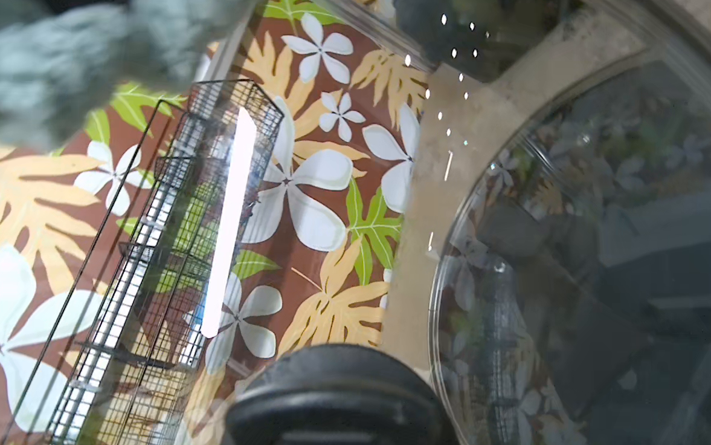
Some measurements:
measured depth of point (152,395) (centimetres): 52.6
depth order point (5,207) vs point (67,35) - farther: point (5,207)
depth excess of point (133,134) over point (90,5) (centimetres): 50.5
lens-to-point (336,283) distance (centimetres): 69.9
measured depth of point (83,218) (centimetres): 54.2
